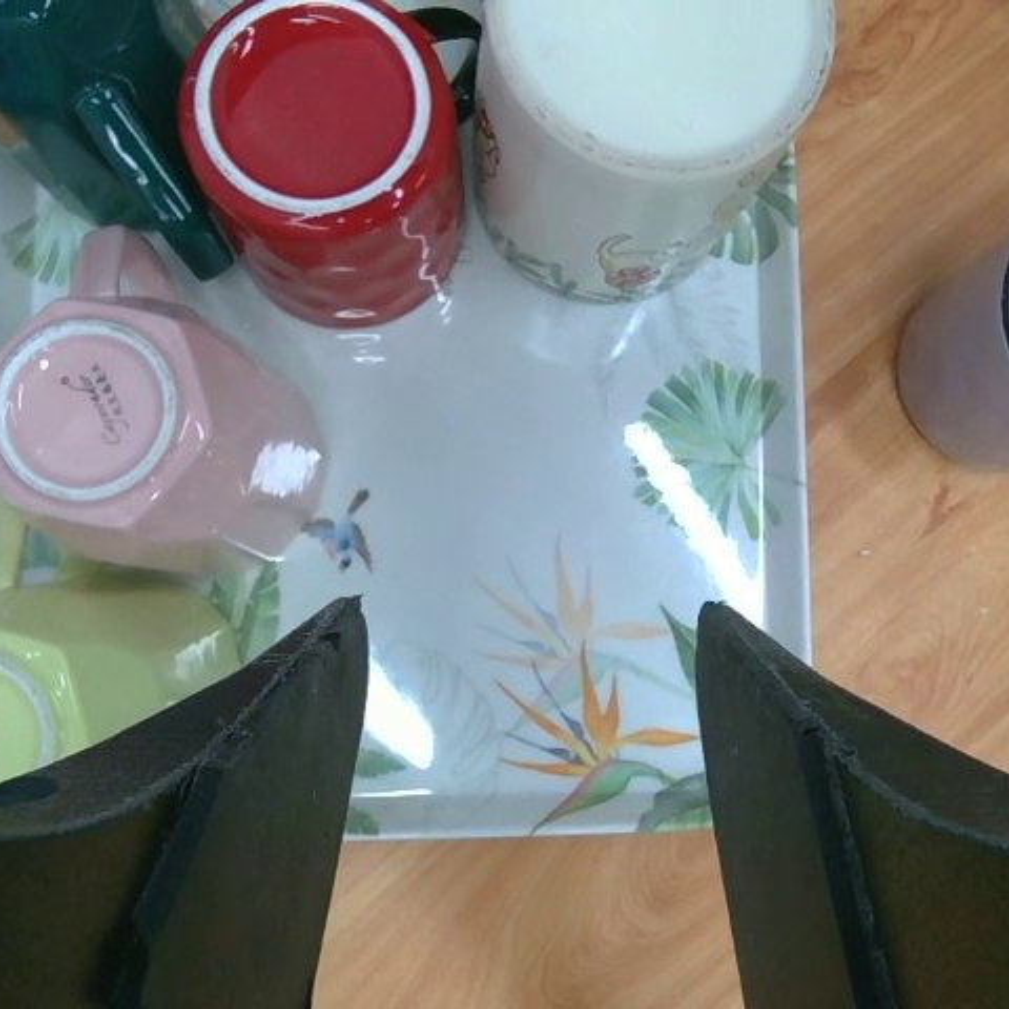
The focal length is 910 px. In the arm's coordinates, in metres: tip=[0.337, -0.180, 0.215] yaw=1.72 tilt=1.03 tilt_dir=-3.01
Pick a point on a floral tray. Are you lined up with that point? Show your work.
Floral tray: at (585, 509)
Spot straight below the gripper: (511, 629)
Offset right in the picture ~ 0.027 m
Offset up in the picture ~ 0.046 m
Picture right, in the arm's axes = (cos(yaw), sin(yaw)) = (cos(1.72), sin(1.72)) = (-0.149, 0.989)
Picture up, in the arm's axes = (-sin(yaw), cos(yaw)) = (-0.989, -0.149)
Move = offset right * picture right + offset up * picture up = 0.027 * (-0.149, 0.989) + 0.046 * (-0.989, -0.149) = (-0.050, 0.020) m
Goal = tip + move = (0.337, -0.180) + (-0.050, 0.020) = (0.287, -0.160) m
Distance to move = sqrt((-0.050)**2 + 0.020**2) = 0.054 m
Lined up (within 0.02 m)? 0.054 >= 0.02, so no
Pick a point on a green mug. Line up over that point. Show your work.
Green mug: at (66, 656)
Spot straight below the gripper: (511, 629)
Offset right in the picture ~ -0.116 m
Offset up in the picture ~ -0.010 m
Picture right, in the arm's axes = (cos(yaw), sin(yaw)) = (cos(1.72), sin(1.72)) = (-0.149, 0.989)
Picture up, in the arm's axes = (-sin(yaw), cos(yaw)) = (-0.989, -0.149)
Move = offset right * picture right + offset up * picture up = -0.116 * (-0.149, 0.989) + (-0.010) * (-0.989, -0.149) = (0.027, -0.113) m
Goal = tip + move = (0.337, -0.180) + (0.027, -0.113) = (0.364, -0.293) m
Distance to move = sqrt(0.027**2 + (-0.113)**2) = 0.116 m
Lined up before moving (within 0.02 m)? 0.116 >= 0.02, so no
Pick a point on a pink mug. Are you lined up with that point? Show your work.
Pink mug: at (152, 446)
Spot straight below the gripper: (511, 629)
Offset right in the picture ~ -0.095 m
Offset up in the picture ~ 0.044 m
Picture right, in the arm's axes = (cos(yaw), sin(yaw)) = (cos(1.72), sin(1.72)) = (-0.149, 0.989)
Picture up, in the arm's axes = (-sin(yaw), cos(yaw)) = (-0.989, -0.149)
Move = offset right * picture right + offset up * picture up = -0.095 * (-0.149, 0.989) + 0.044 * (-0.989, -0.149) = (-0.029, -0.101) m
Goal = tip + move = (0.337, -0.180) + (-0.029, -0.101) = (0.308, -0.281) m
Distance to move = sqrt((-0.029)**2 + (-0.101)**2) = 0.105 m
Lined up (within 0.02 m)? 0.105 >= 0.02, so no
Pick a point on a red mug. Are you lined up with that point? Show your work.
Red mug: at (320, 104)
Spot straight below the gripper: (511, 629)
Offset right in the picture ~ -0.061 m
Offset up in the picture ~ 0.153 m
Picture right, in the arm's axes = (cos(yaw), sin(yaw)) = (cos(1.72), sin(1.72)) = (-0.149, 0.989)
Picture up, in the arm's axes = (-sin(yaw), cos(yaw)) = (-0.989, -0.149)
Move = offset right * picture right + offset up * picture up = -0.061 * (-0.149, 0.989) + 0.153 * (-0.989, -0.149) = (-0.142, -0.083) m
Goal = tip + move = (0.337, -0.180) + (-0.142, -0.083) = (0.195, -0.263) m
Distance to move = sqrt((-0.142)**2 + (-0.083)**2) = 0.164 m
Lined up (within 0.02 m)? 0.164 >= 0.02, so no
